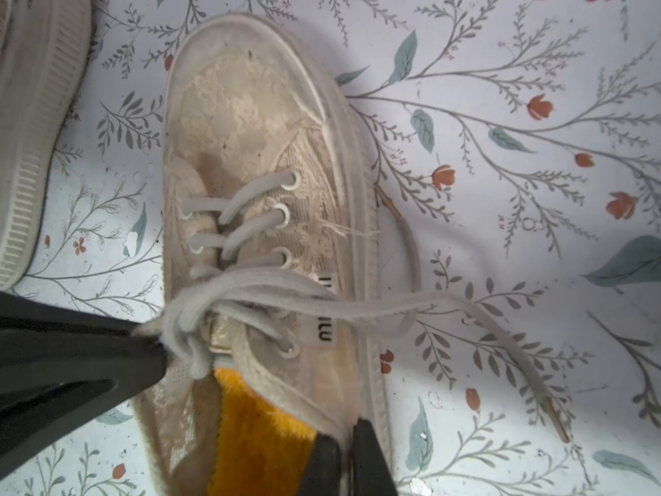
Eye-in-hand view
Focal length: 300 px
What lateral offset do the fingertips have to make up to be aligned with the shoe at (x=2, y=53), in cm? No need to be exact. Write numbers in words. twenty-two centimetres to the left
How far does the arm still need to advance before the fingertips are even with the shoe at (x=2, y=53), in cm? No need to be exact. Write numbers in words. sixteen centimetres
